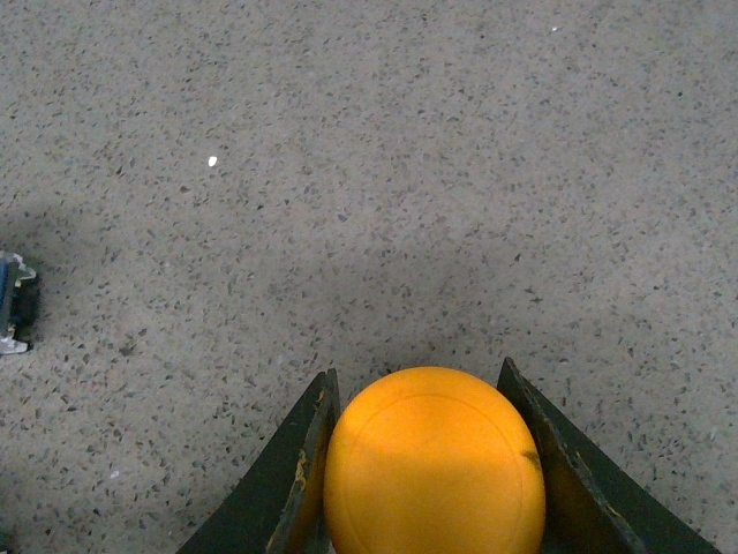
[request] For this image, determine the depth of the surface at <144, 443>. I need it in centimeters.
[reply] 14.6
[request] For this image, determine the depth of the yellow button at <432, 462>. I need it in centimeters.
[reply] 7.3
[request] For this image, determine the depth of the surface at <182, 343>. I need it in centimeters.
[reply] 15.9
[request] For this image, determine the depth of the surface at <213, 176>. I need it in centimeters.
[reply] 18.6
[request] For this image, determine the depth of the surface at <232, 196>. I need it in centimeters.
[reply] 18.3
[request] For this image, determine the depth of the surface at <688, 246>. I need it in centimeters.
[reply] 18.3
